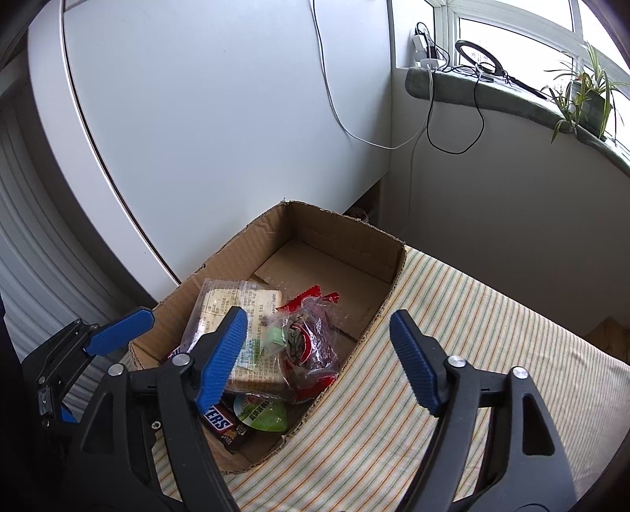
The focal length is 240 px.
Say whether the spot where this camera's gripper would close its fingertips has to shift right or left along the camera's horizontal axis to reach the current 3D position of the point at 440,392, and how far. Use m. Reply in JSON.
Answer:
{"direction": "right", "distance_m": 0.037}

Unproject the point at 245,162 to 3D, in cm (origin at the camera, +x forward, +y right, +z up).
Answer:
(30.0, -9.4, 11.6)

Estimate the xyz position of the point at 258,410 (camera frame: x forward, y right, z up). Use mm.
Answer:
(164, -48, -133)

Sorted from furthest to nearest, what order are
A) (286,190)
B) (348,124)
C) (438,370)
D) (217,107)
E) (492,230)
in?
(492,230) > (348,124) > (286,190) > (217,107) > (438,370)

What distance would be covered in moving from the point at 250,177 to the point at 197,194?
8.3cm

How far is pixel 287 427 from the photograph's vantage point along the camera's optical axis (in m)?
0.17

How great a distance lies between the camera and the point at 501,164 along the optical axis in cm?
42.6

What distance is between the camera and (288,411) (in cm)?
17.7

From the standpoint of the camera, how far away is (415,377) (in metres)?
0.07

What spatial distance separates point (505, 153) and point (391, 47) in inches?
14.77

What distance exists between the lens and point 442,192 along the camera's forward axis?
0.59 metres

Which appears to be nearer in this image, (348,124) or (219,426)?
(219,426)

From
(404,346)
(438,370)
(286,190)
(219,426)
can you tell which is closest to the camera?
(438,370)

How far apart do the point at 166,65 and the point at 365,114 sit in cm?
42.0

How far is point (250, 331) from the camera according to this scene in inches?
7.52

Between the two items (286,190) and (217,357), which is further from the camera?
(286,190)

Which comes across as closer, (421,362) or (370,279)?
(421,362)

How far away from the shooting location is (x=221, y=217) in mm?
308

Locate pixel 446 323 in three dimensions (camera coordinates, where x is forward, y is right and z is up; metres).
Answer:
(0.225, 0.140, -0.081)

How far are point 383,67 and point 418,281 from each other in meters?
0.50

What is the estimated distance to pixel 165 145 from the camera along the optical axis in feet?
0.67

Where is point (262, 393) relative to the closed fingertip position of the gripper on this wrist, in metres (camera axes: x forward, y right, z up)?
(0.033, -0.043, -0.077)

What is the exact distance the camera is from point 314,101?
0.34 m

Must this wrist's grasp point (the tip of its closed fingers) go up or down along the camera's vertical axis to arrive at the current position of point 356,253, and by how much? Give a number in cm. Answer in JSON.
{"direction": "up", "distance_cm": 3.1}

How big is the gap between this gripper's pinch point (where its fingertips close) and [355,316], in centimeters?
12.6

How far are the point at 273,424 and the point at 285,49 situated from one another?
0.43 meters

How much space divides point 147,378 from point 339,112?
46.6cm
